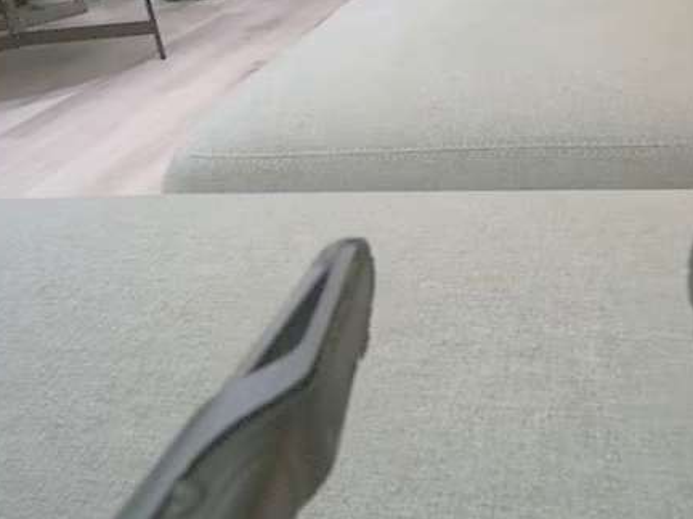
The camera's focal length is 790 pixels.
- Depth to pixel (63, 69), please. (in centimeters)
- Depth: 256.8 cm.
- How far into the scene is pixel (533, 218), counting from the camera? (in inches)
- That's 16.5 in.
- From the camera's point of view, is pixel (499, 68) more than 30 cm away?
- yes
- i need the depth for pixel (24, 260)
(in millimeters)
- About 478 mm from the camera.
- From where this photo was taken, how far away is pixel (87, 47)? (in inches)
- Around 109.4 in.
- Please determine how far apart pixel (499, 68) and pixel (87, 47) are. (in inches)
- I get 92.4 in.
